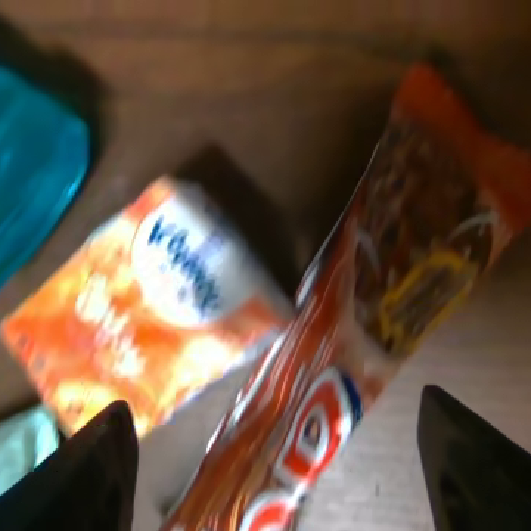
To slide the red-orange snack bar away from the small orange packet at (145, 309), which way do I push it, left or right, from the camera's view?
right
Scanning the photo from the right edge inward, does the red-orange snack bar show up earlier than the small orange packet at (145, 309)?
yes
